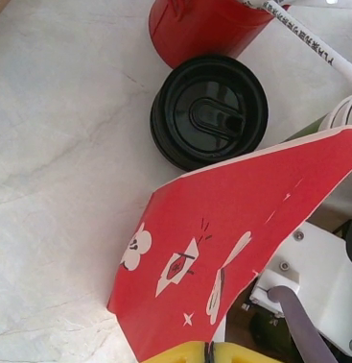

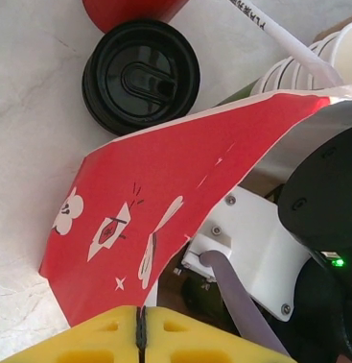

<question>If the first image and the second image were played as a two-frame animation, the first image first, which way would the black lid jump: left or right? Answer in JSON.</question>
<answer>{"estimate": "left"}</answer>
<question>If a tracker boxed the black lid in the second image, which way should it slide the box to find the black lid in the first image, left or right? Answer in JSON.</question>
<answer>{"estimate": "right"}</answer>
